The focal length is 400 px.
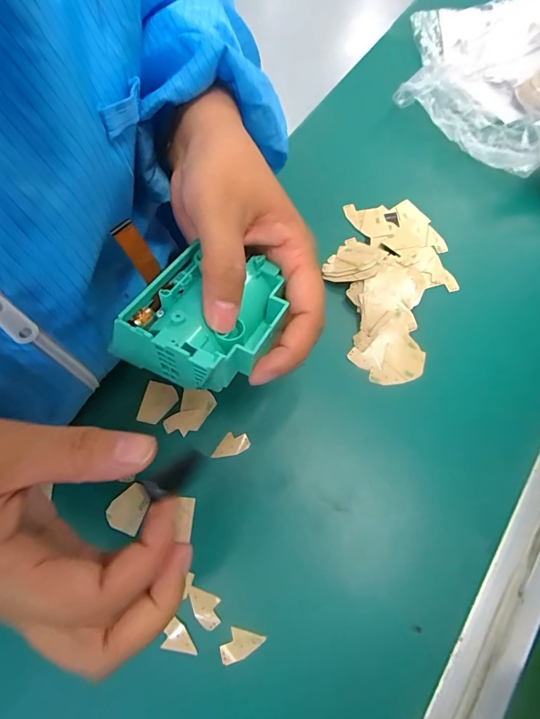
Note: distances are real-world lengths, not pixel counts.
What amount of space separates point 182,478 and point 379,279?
20.1cm

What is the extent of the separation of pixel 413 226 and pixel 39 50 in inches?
10.83

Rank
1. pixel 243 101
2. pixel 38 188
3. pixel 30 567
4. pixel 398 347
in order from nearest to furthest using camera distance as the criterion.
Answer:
pixel 30 567 → pixel 38 188 → pixel 243 101 → pixel 398 347

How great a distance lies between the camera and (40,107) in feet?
0.53

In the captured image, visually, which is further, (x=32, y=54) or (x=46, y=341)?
(x=46, y=341)

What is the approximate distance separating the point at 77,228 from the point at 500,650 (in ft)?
1.06

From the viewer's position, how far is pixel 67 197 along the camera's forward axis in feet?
0.56

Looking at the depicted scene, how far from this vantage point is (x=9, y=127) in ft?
0.52

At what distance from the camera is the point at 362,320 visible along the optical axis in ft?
0.97

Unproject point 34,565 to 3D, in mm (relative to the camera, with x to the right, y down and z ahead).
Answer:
(-81, 70, 135)

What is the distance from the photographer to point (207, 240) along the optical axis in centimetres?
17.9

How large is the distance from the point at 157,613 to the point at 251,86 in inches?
10.38

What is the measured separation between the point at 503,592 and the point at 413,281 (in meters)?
0.21

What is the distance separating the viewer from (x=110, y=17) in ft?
0.60

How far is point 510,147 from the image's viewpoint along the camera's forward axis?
346mm

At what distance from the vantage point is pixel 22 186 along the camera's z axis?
16.4 cm

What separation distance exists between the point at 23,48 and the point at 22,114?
2.3 centimetres

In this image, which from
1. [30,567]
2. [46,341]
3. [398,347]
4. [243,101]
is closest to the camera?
[30,567]

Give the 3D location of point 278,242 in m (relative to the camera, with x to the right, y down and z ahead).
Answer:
(0.004, -0.060, 0.203)

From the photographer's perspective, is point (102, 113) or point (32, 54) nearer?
point (32, 54)

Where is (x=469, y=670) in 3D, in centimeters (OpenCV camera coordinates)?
(11.5, 17.9, 22.7)

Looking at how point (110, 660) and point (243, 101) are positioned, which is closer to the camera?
point (110, 660)

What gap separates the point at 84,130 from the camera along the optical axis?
0.17 m
